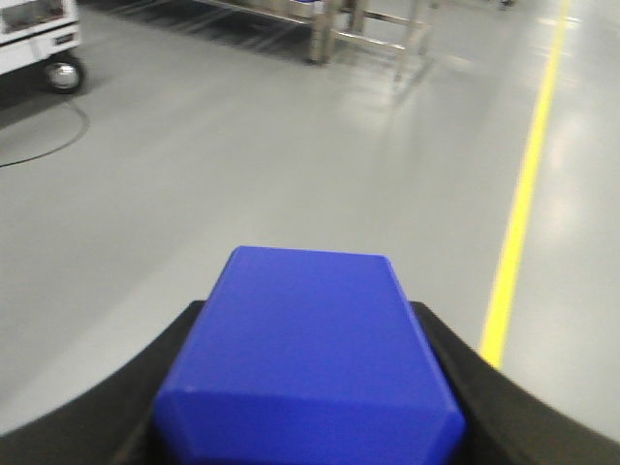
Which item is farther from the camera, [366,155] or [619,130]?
[619,130]

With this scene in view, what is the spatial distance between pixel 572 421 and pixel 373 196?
6.048 feet

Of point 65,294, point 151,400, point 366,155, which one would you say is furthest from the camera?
point 366,155

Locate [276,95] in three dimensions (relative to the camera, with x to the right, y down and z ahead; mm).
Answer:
(-175, -644, 2571)

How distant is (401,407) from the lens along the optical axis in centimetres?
7.8

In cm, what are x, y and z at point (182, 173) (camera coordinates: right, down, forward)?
(-50.3, -16.6, 190.8)

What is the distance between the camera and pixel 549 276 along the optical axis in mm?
1636

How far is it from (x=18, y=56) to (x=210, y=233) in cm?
117.3

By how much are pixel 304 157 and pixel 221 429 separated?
2043 mm

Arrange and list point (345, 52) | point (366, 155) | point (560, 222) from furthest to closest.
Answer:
point (345, 52)
point (366, 155)
point (560, 222)

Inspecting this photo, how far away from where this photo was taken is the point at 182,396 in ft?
0.251

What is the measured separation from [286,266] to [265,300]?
0.68 inches

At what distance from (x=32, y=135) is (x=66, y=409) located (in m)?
2.274

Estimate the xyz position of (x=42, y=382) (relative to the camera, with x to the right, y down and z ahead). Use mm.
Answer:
(-644, 403, 1167)

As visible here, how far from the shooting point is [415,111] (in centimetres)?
257.3

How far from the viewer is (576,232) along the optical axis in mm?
1856

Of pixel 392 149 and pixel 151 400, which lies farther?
pixel 392 149

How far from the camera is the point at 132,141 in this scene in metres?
2.061

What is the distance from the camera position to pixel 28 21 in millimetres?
1975

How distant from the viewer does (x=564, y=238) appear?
181.0cm

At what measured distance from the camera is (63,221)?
162.5 cm

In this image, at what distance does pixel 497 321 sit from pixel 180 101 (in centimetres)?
177.7
